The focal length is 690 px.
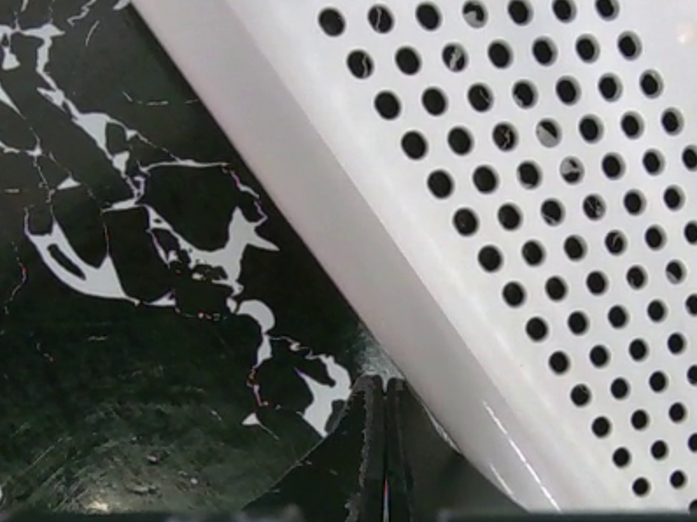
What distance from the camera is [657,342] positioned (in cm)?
18.4

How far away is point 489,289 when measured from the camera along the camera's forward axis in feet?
0.584

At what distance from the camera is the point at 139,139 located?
0.175 metres

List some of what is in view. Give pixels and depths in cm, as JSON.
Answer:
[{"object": "white perforated basket", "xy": [615, 142], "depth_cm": 17.9}]

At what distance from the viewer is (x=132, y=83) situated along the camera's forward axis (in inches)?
6.84

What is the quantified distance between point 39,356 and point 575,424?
5.56 inches

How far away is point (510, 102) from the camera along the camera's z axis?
0.175 metres

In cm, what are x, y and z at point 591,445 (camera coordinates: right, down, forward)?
(6.7, 5.1, 18.3)

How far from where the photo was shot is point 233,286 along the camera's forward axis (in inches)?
7.06

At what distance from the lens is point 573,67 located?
0.176 metres

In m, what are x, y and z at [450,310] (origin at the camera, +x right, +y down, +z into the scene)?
(0.027, 0.013, 0.177)

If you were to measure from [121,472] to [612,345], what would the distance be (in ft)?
0.443

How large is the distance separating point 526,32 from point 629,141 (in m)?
0.040

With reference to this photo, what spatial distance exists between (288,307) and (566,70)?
0.095 metres

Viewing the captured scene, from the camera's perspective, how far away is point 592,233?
0.180 m
